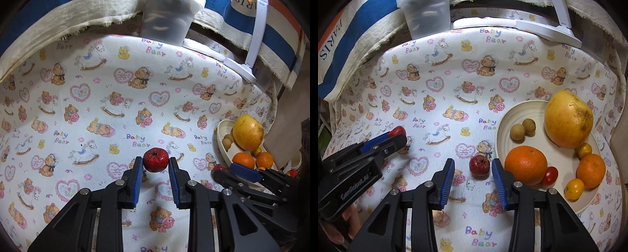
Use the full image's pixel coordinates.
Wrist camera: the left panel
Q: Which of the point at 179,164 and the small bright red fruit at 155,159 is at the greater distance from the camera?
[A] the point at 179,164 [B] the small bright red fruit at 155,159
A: [A] the point at 179,164
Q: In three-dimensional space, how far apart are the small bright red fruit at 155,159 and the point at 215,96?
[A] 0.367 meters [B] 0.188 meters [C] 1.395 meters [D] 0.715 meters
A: [B] 0.188 meters
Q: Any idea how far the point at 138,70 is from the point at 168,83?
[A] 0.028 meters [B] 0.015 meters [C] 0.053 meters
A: [C] 0.053 meters
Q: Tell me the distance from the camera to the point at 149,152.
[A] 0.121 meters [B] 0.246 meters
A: [A] 0.121 meters
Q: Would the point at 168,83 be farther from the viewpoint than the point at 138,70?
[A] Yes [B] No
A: [A] Yes
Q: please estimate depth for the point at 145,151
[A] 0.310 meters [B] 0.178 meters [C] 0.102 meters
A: [B] 0.178 meters
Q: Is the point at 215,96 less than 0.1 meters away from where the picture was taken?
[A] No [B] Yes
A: [A] No
